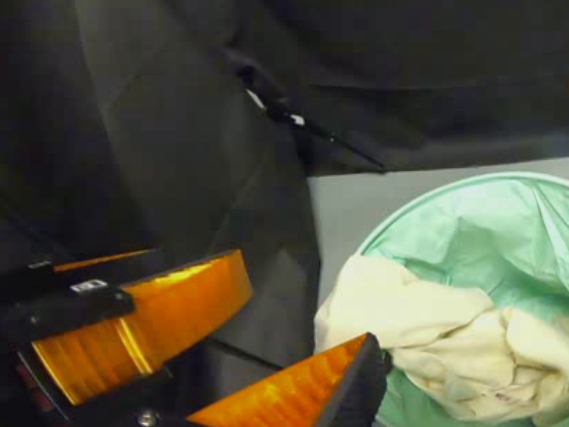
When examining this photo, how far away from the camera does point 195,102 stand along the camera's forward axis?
2.891 feet

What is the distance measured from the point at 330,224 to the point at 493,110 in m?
0.523

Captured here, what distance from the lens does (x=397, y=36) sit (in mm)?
747

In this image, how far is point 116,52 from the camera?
2.439 feet

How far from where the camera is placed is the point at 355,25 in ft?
2.474

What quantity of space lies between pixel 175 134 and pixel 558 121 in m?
0.803

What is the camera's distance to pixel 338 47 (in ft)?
2.656

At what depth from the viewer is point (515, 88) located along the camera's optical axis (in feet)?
2.487

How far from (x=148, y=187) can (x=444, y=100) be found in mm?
625

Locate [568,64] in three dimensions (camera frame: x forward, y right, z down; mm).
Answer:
(666, 524, -320)

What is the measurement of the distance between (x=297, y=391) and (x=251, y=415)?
19 millimetres

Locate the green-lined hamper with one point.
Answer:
[419, 221]

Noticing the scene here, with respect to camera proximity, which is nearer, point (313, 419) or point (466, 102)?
point (313, 419)

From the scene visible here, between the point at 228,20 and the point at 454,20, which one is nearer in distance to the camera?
the point at 454,20

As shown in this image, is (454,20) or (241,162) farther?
(241,162)

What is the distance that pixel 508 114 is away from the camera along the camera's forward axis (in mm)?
821

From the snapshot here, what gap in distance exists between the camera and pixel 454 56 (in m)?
0.742

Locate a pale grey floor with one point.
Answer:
(546, 166)

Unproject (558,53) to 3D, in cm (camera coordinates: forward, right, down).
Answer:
(65.4, 49.3, -33.8)
